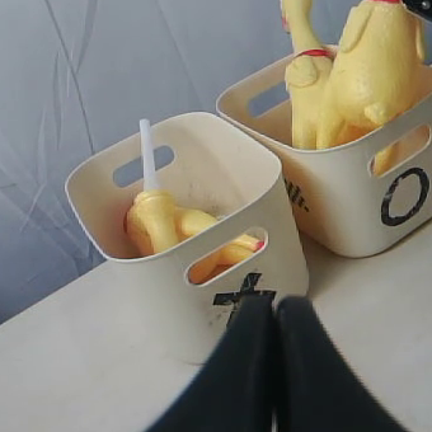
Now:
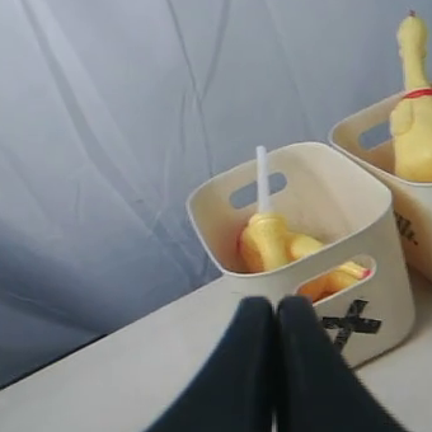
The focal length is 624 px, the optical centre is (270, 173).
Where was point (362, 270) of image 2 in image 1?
[256, 241]
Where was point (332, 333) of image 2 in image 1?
[227, 308]
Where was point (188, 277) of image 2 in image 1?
[74, 262]
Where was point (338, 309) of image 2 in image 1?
[232, 284]
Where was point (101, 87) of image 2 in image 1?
out of view
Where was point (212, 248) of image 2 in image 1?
[94, 233]
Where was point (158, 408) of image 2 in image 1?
[47, 406]
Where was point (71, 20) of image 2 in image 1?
out of view
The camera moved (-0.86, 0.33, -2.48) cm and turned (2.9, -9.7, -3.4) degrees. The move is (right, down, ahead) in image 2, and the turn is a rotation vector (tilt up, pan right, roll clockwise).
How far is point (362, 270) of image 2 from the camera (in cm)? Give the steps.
In image 1: (256, 241)
Lens distortion: small
Corrected for the turn = (256, 241) rotated by (-2.9, 9.7, 3.4) degrees = (357, 276)
Disparity in y = 276 − 270 = 6 px, too small to triangulate
Estimated depth ≈ 59.6 cm
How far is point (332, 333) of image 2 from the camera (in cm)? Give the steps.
In image 1: (227, 308)
Lens distortion: small
Corrected for the turn = (227, 308) rotated by (-2.9, 9.7, 3.4) degrees = (324, 342)
Disparity in y = 342 − 333 = 9 px, too small to triangulate
Estimated depth ≈ 57.5 cm
